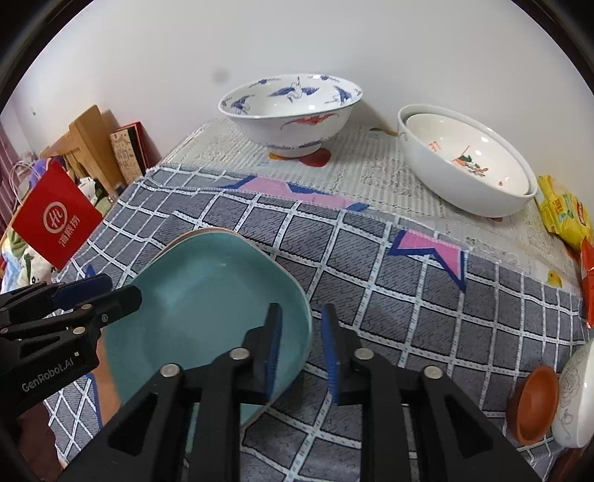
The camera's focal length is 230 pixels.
Input: Guess how far the point at (121, 364) is from the lens. A rough figure will do.
Output: 12 cm
Input: Guess how far the point at (374, 207) is from the lens. A rough figure will do.
Output: 21 cm
Input: Which is nearest the camera out of the point at (470, 273) and the point at (371, 375)?
Output: The point at (371, 375)
Input: The point at (343, 183) — depth? A rough figure will do.
Output: 24 cm
Input: Does the point at (407, 250) appear deeper in the image than the point at (351, 435)? (Y/N)
Output: Y
Input: Find the real distance, not the image one, between the point at (351, 435) and the point at (343, 183). A rough figure will do.
Output: 24 cm
